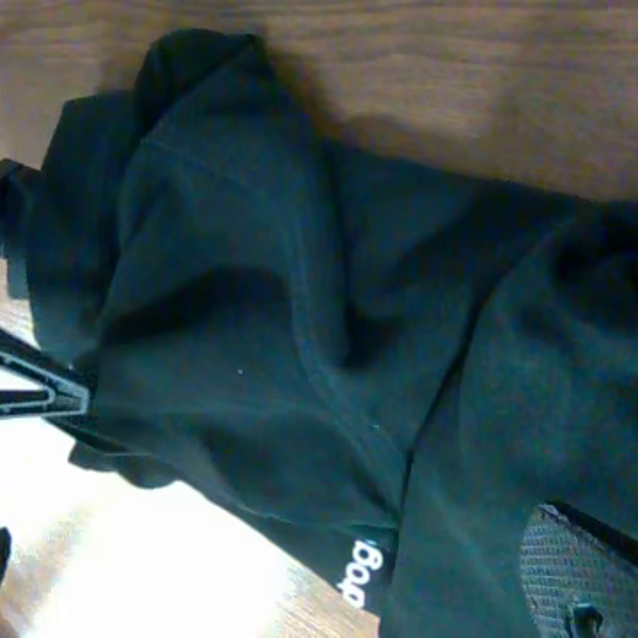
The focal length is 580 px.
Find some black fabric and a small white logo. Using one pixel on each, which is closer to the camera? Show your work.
Black fabric: pixel (412, 348), depth ≈ 16.5 cm
Small white logo: pixel (364, 566), depth ≈ 19.8 cm
Compare the depths: 16.5 < 19.8
Closer: black fabric
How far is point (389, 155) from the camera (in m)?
0.189
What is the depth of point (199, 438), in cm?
20.6
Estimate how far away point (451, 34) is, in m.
0.171
